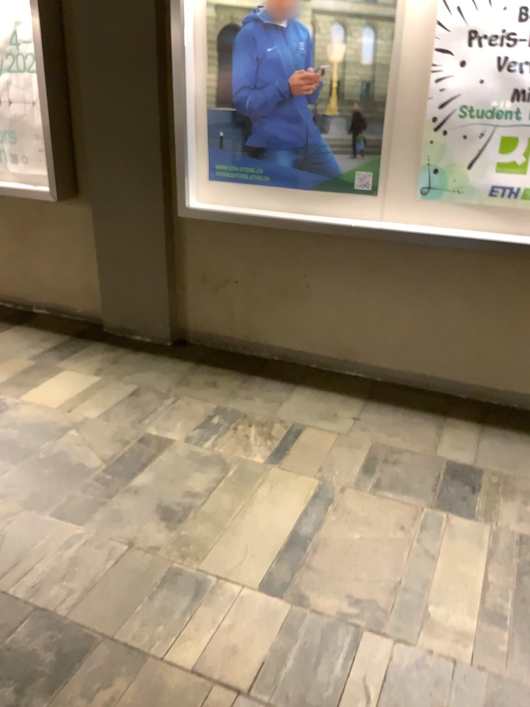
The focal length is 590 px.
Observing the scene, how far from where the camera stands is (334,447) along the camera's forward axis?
7.82ft

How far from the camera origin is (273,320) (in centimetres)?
309

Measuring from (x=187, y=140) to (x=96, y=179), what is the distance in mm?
580

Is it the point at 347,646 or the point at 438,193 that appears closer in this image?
the point at 347,646

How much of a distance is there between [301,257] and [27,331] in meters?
1.69

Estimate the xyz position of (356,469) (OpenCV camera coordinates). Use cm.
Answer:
(35, 47, 225)

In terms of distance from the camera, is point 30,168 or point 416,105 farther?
point 30,168

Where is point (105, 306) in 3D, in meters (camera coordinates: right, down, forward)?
(-0.91, -0.23, 3.41)

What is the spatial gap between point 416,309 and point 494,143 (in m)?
0.78

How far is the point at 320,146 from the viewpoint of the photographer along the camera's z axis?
2.62 meters

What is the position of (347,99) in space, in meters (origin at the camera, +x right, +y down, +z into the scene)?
(0.35, -1.04, 2.50)

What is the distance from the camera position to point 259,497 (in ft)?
6.85

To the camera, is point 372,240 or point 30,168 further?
point 30,168

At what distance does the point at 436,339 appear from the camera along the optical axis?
278 centimetres

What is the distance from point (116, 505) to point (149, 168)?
1.70 metres

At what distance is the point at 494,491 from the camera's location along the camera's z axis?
6.98 feet

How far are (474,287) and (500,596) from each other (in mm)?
1370

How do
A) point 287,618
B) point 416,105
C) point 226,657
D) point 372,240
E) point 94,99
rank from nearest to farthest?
point 226,657
point 287,618
point 416,105
point 372,240
point 94,99

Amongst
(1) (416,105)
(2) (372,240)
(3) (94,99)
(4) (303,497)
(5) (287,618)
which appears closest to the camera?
(5) (287,618)

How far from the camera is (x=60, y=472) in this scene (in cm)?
219

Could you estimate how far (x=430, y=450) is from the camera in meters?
2.38

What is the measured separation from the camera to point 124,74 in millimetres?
2826

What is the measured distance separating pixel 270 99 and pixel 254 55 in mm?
195
